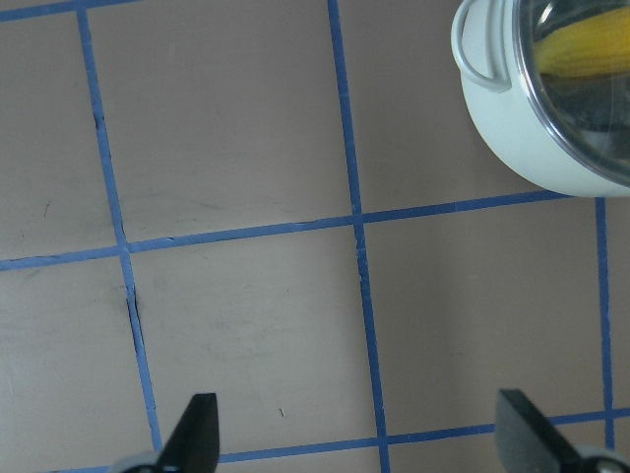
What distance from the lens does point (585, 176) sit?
329mm

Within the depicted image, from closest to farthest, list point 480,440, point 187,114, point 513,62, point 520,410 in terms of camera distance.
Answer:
point 520,410 → point 513,62 → point 187,114 → point 480,440

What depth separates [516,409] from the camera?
0.429 feet

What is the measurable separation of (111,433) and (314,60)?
1.449ft

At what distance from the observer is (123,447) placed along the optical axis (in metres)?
0.490

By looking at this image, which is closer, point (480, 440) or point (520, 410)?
point (520, 410)

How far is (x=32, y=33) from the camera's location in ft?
1.437

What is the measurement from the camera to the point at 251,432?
0.486 m

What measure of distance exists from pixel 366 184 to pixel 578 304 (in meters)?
0.249

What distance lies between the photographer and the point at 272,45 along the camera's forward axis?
17.17 inches

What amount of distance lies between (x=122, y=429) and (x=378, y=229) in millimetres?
346

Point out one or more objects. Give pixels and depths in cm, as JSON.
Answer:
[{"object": "pot", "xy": [522, 148], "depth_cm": 35.8}]

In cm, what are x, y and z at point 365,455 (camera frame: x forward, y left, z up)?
(48.7, -5.0, -23.6)

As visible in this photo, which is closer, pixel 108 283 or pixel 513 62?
pixel 513 62

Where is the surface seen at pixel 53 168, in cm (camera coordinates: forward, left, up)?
(45.4, 26.5, 6.7)

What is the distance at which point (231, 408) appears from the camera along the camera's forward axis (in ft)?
1.584

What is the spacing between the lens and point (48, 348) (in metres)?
0.477

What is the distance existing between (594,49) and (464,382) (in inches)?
12.99
